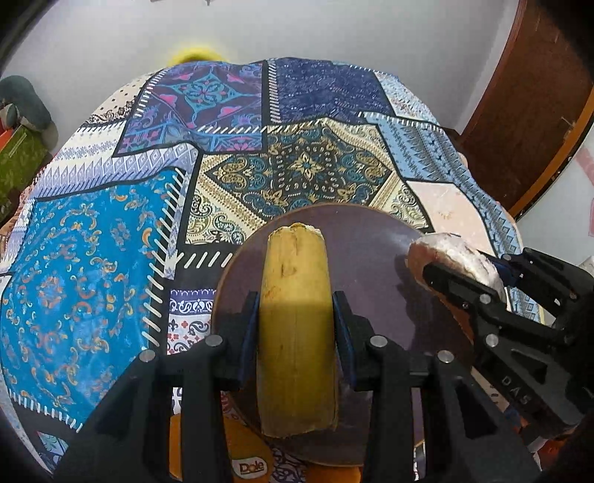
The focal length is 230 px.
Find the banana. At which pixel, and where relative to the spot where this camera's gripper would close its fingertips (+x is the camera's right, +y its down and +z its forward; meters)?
(297, 322), offset (0.000, 0.000, -0.040)

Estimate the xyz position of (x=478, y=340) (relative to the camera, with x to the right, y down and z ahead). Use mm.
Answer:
(82, 46, 72)

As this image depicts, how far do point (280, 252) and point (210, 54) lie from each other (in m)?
1.12

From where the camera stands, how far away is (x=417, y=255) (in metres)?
0.13

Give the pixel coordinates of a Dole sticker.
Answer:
[247,467]

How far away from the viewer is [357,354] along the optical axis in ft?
0.24

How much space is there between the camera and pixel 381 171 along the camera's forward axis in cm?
24.3

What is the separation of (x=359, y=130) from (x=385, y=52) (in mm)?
1196

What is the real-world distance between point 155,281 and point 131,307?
0.03 metres

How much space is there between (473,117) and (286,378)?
2260mm

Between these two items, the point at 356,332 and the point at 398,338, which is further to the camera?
the point at 398,338

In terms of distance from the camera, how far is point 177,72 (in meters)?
0.27

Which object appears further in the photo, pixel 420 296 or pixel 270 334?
pixel 420 296

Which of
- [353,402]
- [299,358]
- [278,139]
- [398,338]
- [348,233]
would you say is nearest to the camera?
[299,358]

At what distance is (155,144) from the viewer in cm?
20.7

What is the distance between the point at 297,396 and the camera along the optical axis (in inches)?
2.91

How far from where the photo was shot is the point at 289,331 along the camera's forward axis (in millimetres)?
88

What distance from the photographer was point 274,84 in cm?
31.7

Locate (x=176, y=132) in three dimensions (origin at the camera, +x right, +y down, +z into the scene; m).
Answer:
(-0.141, -0.125, 0.217)
